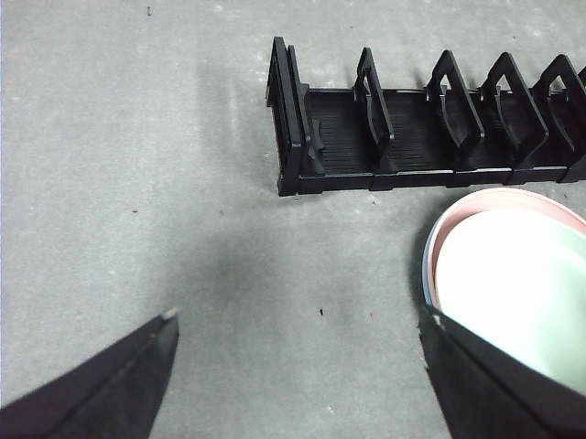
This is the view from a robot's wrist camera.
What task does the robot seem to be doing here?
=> Putting plates in a rack
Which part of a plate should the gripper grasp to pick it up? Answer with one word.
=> Rim
Is the point at (202, 98) more in the foreground than the point at (420, 21)? Reply YES or NO.
=> YES.
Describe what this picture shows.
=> A black slotted rack and a stack of pastel-coloured plates sit on a grey surface, with two dark, blurry gripper fingers at the bottom of the view.
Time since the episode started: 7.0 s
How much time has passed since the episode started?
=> 7.0 seconds have passed since the episode started.
